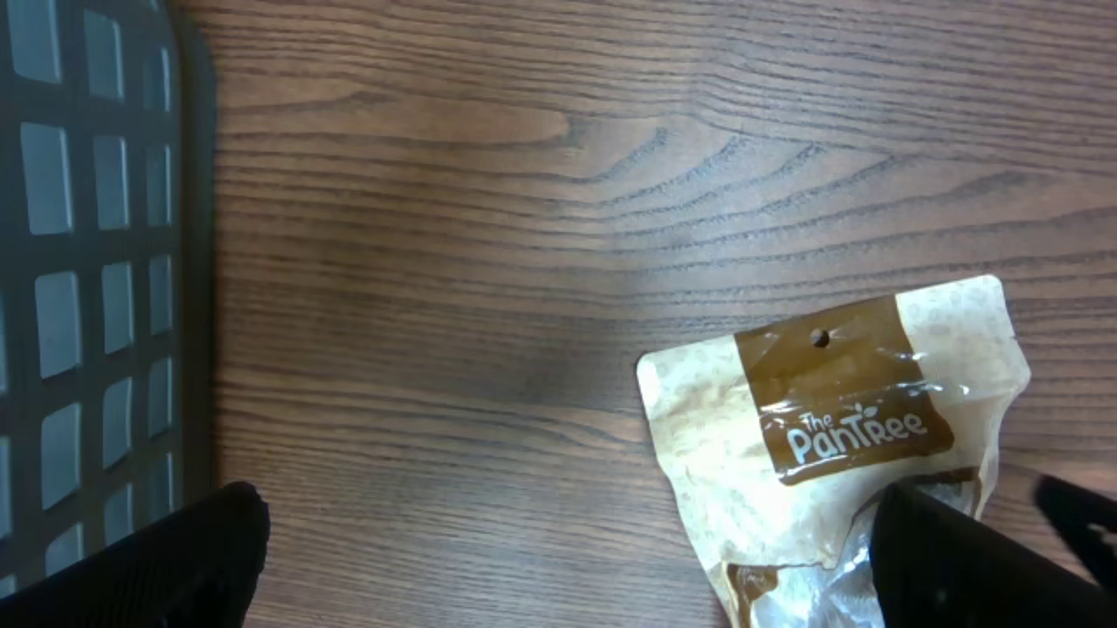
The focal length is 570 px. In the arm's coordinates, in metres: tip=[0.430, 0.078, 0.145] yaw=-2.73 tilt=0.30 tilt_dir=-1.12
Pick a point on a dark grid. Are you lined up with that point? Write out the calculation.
Dark grid: pixel (56, 105)
Where the gripper would land: (563, 337)
Error right in the image ≈ -0.124 m
Error up in the image ≈ 0.076 m
Image right, in the arm's axes = (cos(yaw), sin(yaw)) = (cos(-2.73), sin(-2.73)) = (-0.916, -0.400)
Image up, in the arm's axes = (-sin(yaw), cos(yaw)) = (0.400, -0.916)
Move = error right × image right + error up × image up = -0.124 × (-0.916, -0.400) + 0.076 × (0.400, -0.916) = (0.144, -0.020) m
Target = tip + move = (0.430, 0.078) + (0.144, -0.020) = (0.574, 0.058) m
Distance to move = √(0.144² + (-0.020)²) = 0.145 m
Lined up (within 0.02 m)? 0.145 ≥ 0.02, so no
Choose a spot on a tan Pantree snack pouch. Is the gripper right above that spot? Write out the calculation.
Tan Pantree snack pouch: pixel (835, 402)
Where the gripper would land: (563, 337)
Error right in the image ≈ 0.120 m
Error up in the image ≈ -0.027 m
Image right, in the arm's axes = (cos(yaw), sin(yaw)) = (cos(-2.73), sin(-2.73)) = (-0.916, -0.400)
Image up, in the arm's axes = (-sin(yaw), cos(yaw)) = (0.400, -0.916)
Move = error right × image right + error up × image up = 0.120 × (-0.916, -0.400) + (-0.027) × (0.400, -0.916) = (-0.121, -0.023) m
Target = tip + move = (0.430, 0.078) + (-0.121, -0.023) = (0.309, 0.055) m
Distance to move = √((-0.121)² + (-0.023)²) = 0.123 m
Lined up (within 0.02 m)? 0.123 ≥ 0.02, so no
